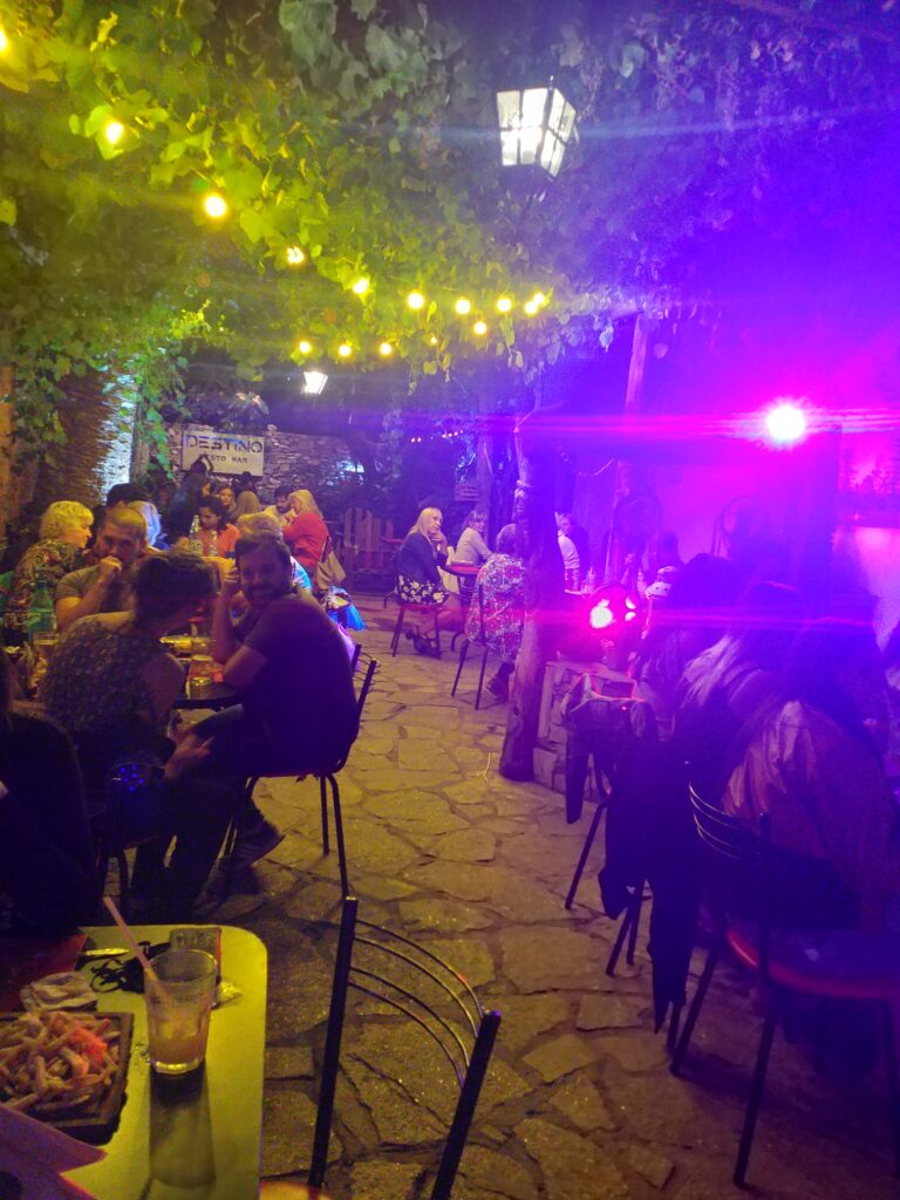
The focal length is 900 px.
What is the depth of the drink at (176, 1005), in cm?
108.9
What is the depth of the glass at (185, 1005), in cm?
108.9
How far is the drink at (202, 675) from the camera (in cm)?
306.8
